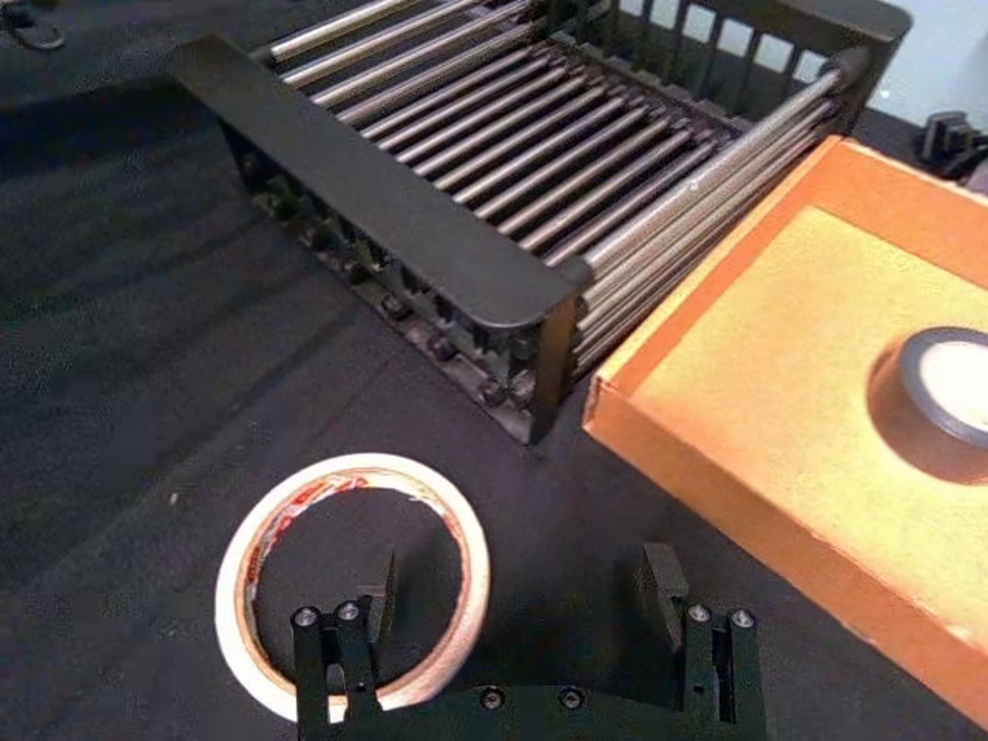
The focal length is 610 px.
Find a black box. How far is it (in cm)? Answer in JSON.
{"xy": [386, 218], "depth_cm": 19.7}
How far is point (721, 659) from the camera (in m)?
0.150
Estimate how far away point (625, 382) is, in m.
0.238
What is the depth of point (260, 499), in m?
0.235
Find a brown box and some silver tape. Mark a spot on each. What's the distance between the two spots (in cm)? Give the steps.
Brown box: at (774, 348), depth ≈ 27.3 cm
Silver tape: at (945, 402), depth ≈ 22.6 cm
Gap in the image plane ≈ 4.9 cm
Depth gap = 27.3 − 22.6 = 4.7 cm
Total distance = √(gap in the image plane² + depth gap²) = √(4.9² + 4.7²) = 6.8 cm
